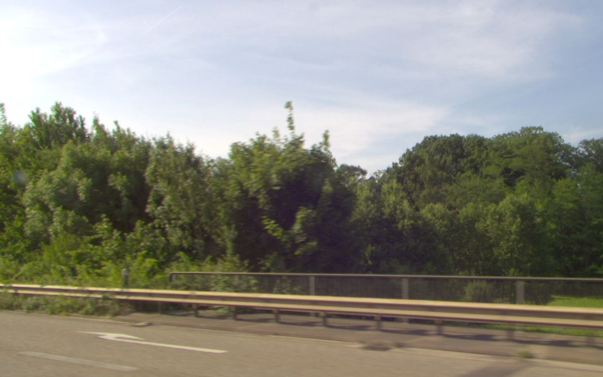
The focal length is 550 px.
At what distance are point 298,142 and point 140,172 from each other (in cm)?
790

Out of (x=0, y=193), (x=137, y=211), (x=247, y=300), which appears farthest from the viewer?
(x=0, y=193)

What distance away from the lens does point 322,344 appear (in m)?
9.85

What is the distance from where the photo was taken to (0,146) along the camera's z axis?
2745 centimetres

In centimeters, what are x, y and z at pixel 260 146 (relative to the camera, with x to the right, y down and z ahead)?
(-147, -144, 2097)

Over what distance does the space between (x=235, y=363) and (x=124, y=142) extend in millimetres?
18334

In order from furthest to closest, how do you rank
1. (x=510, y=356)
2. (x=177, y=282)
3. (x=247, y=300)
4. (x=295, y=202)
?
(x=295, y=202)
(x=177, y=282)
(x=247, y=300)
(x=510, y=356)

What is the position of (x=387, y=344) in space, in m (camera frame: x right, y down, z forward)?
(1.54, 2.67, 9.61)

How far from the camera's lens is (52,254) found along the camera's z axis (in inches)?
775

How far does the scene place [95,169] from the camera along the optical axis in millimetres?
23057

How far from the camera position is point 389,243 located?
39.6 meters

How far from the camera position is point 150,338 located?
1097 centimetres

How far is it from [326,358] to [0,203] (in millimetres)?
20338

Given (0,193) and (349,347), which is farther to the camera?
(0,193)

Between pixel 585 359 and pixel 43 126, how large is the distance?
27.8m

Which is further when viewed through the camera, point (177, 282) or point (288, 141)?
point (288, 141)

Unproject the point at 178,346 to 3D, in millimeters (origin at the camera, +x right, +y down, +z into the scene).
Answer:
(-2198, 2716, 9960)

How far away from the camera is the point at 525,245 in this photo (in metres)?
62.2

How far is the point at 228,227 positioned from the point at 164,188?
239 centimetres

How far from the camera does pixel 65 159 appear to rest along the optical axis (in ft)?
77.0

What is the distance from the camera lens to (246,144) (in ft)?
68.8

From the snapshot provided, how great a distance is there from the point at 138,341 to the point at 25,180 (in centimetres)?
1809
